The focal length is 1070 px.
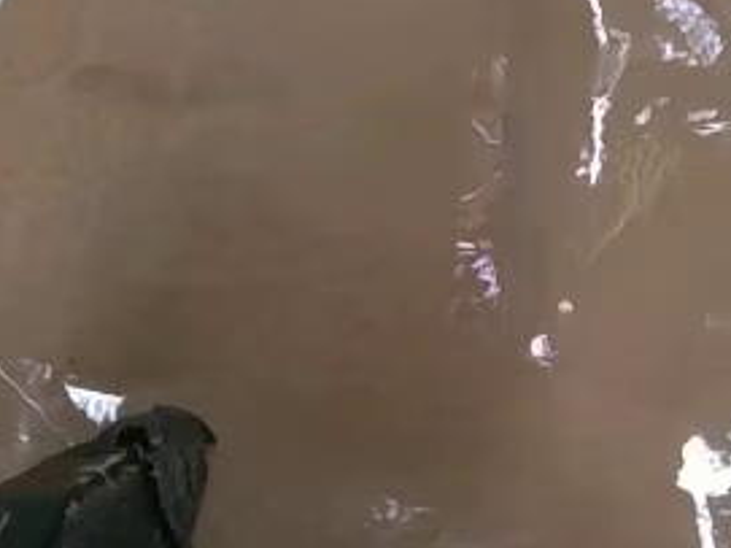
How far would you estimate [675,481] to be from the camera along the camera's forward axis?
10.6cm

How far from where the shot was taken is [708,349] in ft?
0.370

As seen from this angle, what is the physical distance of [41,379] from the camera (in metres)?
0.121

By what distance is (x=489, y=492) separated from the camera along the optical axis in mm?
107

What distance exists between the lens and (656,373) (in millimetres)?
112

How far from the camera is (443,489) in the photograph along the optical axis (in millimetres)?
107

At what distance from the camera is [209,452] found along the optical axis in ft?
0.345

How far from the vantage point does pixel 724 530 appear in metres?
0.104

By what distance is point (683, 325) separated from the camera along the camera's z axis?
115 millimetres
